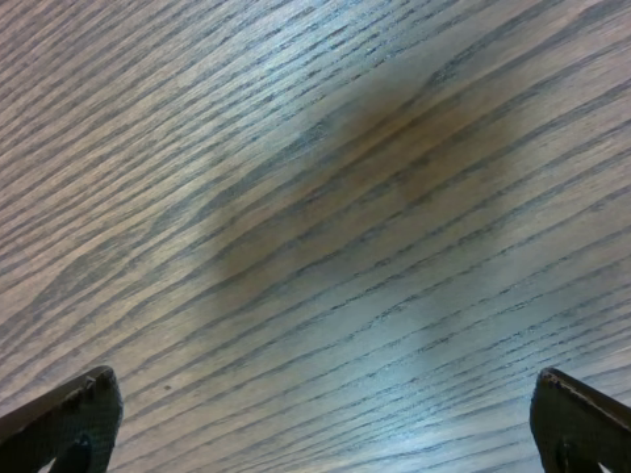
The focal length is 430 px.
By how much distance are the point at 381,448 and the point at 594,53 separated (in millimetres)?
158

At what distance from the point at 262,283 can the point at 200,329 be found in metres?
0.03

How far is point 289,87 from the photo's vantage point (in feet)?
0.44

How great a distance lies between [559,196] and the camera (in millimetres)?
133

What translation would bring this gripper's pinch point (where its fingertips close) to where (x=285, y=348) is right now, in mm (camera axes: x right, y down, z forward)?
(-13, 9, 69)

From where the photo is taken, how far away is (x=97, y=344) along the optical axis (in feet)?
0.57

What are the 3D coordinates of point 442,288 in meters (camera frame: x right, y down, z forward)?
(0.044, 0.018, 0.148)

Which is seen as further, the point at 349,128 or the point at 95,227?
the point at 95,227

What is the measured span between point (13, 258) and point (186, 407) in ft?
0.30

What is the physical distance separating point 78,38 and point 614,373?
8.50 inches

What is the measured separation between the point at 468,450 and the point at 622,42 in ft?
0.49

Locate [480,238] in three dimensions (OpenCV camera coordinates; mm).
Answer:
(55, 1, 141)

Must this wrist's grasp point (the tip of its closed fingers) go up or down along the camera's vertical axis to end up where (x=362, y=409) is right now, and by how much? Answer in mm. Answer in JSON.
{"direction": "down", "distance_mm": 34}

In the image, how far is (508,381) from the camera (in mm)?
155

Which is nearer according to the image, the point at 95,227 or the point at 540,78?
the point at 540,78

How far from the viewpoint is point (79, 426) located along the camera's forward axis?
0.08 meters

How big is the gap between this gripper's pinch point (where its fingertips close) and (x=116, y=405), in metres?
0.05

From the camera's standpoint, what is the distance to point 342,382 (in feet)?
0.54

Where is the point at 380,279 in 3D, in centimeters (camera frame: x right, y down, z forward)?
(2.3, 1.5, 15.0)

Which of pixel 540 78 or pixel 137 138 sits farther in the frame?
pixel 137 138

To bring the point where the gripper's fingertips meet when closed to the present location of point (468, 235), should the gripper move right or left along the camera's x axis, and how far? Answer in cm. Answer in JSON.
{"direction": "right", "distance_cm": 4.9}

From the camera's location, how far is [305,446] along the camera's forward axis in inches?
6.97

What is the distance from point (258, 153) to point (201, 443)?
0.13m

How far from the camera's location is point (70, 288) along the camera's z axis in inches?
6.64

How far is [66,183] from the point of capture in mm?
155
